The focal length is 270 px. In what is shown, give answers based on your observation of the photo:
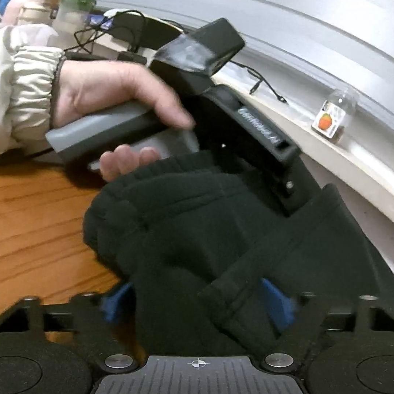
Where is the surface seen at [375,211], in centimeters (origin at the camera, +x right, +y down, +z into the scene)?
(23.8, 1.3, 30.7)

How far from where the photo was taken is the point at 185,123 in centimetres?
19.7

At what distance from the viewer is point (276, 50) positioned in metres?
0.386

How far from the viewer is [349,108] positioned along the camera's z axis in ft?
1.024

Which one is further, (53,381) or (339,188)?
(339,188)

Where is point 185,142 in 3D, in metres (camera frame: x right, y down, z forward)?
(-0.009, -0.043, 0.208)

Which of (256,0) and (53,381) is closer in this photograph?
(53,381)

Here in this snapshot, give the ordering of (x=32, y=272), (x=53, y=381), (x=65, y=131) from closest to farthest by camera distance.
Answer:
(x=53, y=381) → (x=32, y=272) → (x=65, y=131)

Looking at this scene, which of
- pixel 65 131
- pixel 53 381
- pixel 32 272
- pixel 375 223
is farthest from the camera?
pixel 375 223

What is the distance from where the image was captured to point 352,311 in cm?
7.5

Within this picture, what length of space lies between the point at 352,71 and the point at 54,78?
0.397 m

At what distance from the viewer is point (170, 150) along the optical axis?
210 mm

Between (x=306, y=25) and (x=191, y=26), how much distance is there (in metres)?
0.210

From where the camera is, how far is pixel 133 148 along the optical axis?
207 millimetres

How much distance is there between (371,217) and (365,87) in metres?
0.198

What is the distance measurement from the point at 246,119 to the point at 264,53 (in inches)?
11.59

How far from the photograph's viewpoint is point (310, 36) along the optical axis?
1.167ft

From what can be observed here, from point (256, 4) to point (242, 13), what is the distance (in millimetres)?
32

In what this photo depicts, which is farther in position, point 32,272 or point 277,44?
point 277,44

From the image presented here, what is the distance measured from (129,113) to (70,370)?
18.9 centimetres

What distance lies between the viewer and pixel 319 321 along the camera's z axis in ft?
0.235

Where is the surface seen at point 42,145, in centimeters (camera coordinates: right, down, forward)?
(-14.5, -5.2, 22.3)

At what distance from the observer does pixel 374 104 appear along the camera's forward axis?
1.078 feet
